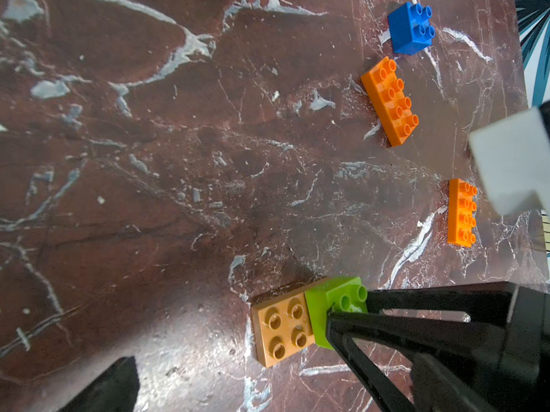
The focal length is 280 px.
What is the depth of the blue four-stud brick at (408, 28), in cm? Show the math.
Physical size ~ 3.5 cm
Edges: (390, 31), (430, 25)
Size in the image = sqrt((430 - 390)**2 + (31 - 25)**2) = 40 px
Depth = focal length * physical size / size in the image = 280 * 3.5 / 40 = 24.5 cm
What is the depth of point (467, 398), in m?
0.072
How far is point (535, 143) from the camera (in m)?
0.091
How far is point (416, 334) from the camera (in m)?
0.114
